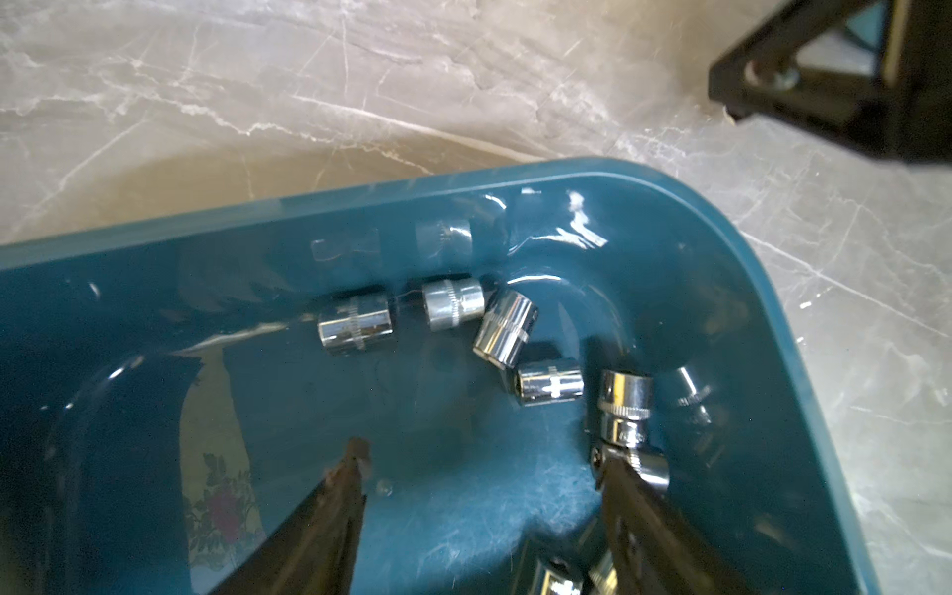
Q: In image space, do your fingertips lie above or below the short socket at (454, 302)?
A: Below.
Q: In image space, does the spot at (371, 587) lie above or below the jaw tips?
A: Below.
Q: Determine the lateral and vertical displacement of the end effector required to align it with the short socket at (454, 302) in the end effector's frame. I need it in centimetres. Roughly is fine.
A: 1cm to the left / 3cm up.
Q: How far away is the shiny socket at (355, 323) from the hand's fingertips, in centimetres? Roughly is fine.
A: 6cm.
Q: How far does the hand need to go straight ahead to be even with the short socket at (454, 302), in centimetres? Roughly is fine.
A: 5cm.
